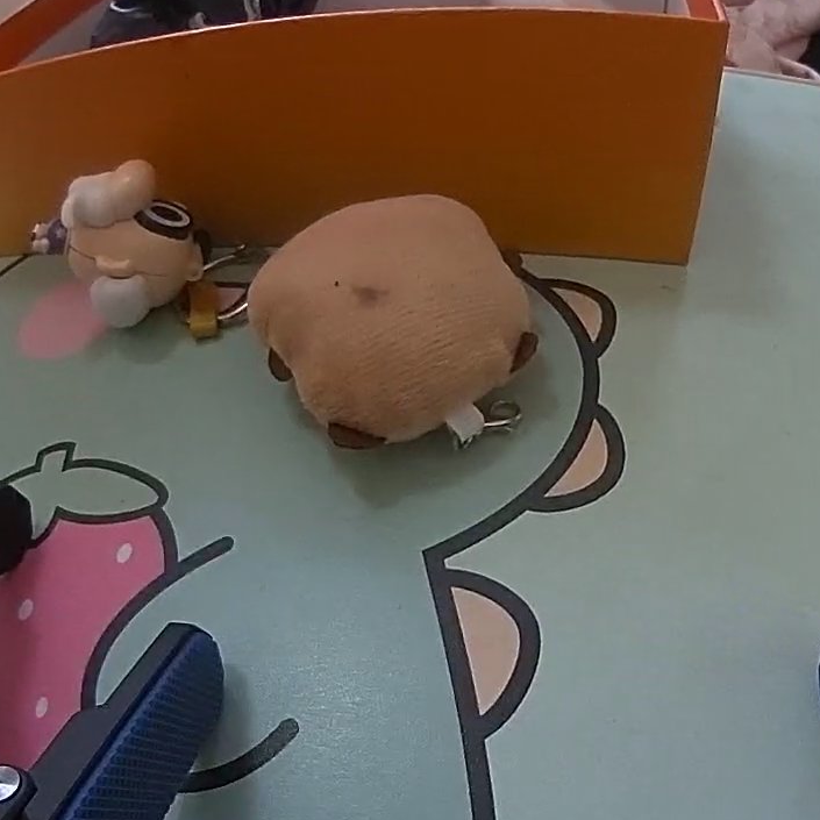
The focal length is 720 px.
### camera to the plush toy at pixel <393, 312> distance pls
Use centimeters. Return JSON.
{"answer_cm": 13}

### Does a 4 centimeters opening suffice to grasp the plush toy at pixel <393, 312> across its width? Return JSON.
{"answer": false}

